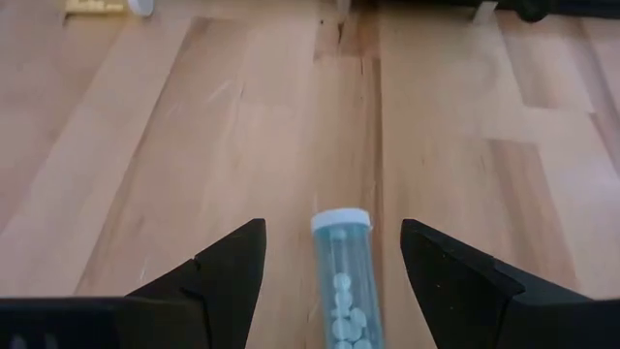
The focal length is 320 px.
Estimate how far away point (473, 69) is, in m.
0.22
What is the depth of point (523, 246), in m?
0.16
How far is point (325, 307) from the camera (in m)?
0.14
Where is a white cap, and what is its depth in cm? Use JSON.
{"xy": [350, 214], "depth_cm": 13.4}
